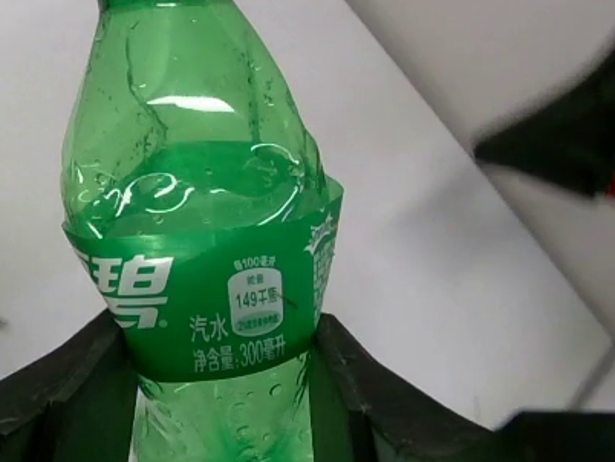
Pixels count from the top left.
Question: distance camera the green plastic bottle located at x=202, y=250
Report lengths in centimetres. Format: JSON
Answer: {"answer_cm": 10.8}

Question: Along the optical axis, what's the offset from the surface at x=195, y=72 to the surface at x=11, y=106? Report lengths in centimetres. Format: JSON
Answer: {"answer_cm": 38.4}

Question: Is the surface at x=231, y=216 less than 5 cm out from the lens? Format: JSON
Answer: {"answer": false}

